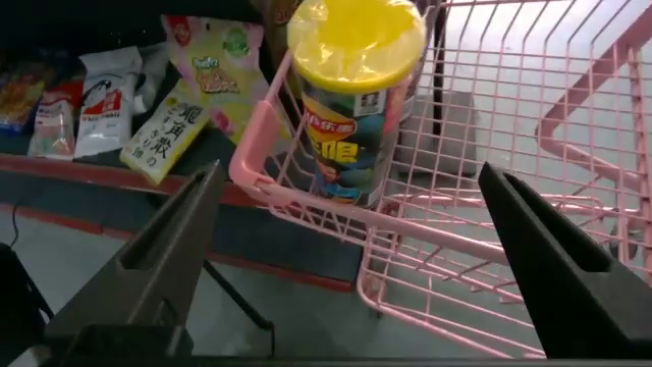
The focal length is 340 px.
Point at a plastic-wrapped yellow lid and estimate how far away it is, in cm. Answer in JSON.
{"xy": [357, 39], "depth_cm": 16.1}
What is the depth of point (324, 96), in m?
0.174
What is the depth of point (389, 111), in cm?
19.0
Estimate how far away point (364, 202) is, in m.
0.318
